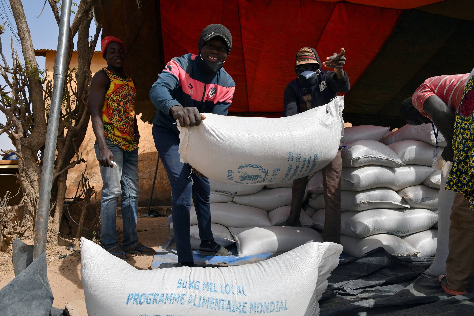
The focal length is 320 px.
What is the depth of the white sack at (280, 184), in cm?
294.5
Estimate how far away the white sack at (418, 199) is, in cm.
264.8
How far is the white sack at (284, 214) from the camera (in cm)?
274.0
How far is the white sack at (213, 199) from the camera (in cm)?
293.9
